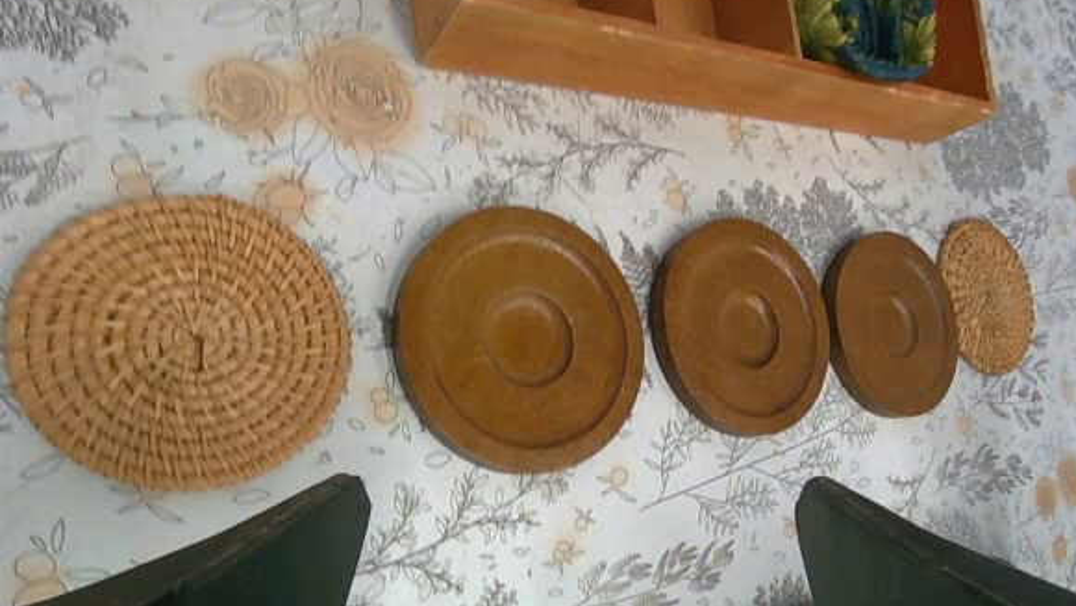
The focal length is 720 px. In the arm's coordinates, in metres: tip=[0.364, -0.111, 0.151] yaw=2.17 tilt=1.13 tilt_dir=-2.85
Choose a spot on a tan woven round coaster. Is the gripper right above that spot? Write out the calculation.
Tan woven round coaster: at (178, 330)
Where the gripper would land: (386, 500)
Gap right in the picture ≈ -0.071 m
Gap up in the picture ≈ 0.053 m
Picture right, in the arm's axes = (cos(yaw), sin(yaw)) = (cos(2.17), sin(2.17)) = (-0.564, 0.826)
Picture up, in the arm's axes = (-sin(yaw), cos(yaw)) = (-0.826, -0.564)
Move = gap right * picture right + gap up * picture up = -0.071 * (-0.564, 0.826) + 0.053 * (-0.826, -0.564) = (-0.004, -0.089) m
New position = tip + move = (0.364, -0.111) + (-0.004, -0.089) = (0.360, -0.200) m
Distance to move = sqrt((-0.004)^2 + (-0.089)^2) = 0.089 m
Lined up (within 0.02 m)? 0.089 >= 0.02, so no
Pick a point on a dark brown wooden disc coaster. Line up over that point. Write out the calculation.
Dark brown wooden disc coaster: at (895, 340)
Where the gripper would land: (386, 500)
Gap right in the picture ≈ 0.287 m
Gap up in the picture ≈ 0.094 m
Picture right, in the arm's axes = (cos(yaw), sin(yaw)) = (cos(2.17), sin(2.17)) = (-0.564, 0.826)
Picture up, in the arm's axes = (-sin(yaw), cos(yaw)) = (-0.826, -0.564)
Move = gap right * picture right + gap up * picture up = 0.287 * (-0.564, 0.826) + 0.094 * (-0.826, -0.564) = (-0.240, 0.184) m
New position = tip + move = (0.364, -0.111) + (-0.240, 0.184) = (0.124, 0.073) m
Distance to move = sqrt((-0.240)^2 + 0.184^2) = 0.302 m
Lined up to begin with (within 0.02 m)? 0.302 >= 0.02, so no
